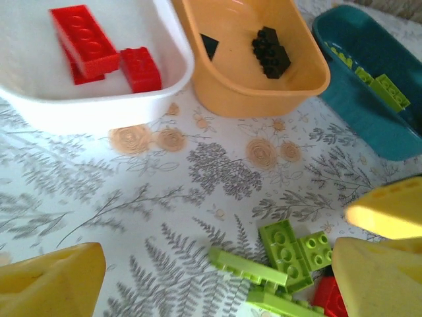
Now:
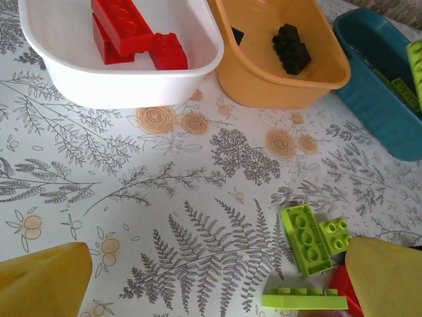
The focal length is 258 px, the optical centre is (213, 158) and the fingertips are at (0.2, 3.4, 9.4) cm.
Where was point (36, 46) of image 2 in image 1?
out of view
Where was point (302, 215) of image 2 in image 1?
[282, 231]
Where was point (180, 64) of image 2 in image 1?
[153, 79]
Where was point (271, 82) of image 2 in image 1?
[246, 95]
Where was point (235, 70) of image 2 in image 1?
[209, 83]
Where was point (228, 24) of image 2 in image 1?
[198, 36]
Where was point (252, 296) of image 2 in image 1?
[234, 316]
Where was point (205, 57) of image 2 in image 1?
[176, 73]
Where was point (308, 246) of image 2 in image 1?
[287, 263]
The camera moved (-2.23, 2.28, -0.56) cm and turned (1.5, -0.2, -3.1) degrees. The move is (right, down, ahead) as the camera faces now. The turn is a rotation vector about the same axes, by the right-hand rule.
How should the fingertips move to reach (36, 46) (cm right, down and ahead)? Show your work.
Match in image 1: out of view, so can't triangulate
Depth by eye ≈ 17.6 cm
Right of the camera ≈ -12.2 cm
Down from the camera ≈ -7.8 cm
From the fingertips = (right, down, depth) - fingertips = (-12.2, -7.8, 17.6) - (0.2, 3.4, 9.4) = (-12.4, -11.2, 8.2) cm
Is that point where the fingertips would close? no
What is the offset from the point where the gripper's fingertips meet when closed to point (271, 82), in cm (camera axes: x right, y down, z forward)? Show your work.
Match in image 1: (246, 95)
Lens distortion: small
Without the rotation = (246, 95) rotated by (-1.5, 0.2, 3.1) degrees = (250, 104)
Parallax in y = 104 - 82 = 22 px
Pixels from centre = 104 - 158 = -54 px
Depth = (focal length × move down - pixels from centre × move ahead) / parallax = (258 × 2.28 - (-54) × (-0.56)) / 22 = (588.24 - 30.24) / 22 = 558 / 22 = 25.4 cm
Right of the camera = (x - centre x) × depth / focal length = (271 - 213) × 25.4 / 258 = 5.7 cm
Down from the camera = (y - centre y) × depth / focal length = (82 - 158) × 25.4 / 258 = -7.5 cm
From the fingertips = (right, down, depth) - fingertips = (5.7, -7.5, 25.4) - (0.2, 3.4, 9.4) = (5.5, -10.9, 16.0) cm
Is that point where the fingertips would close? no
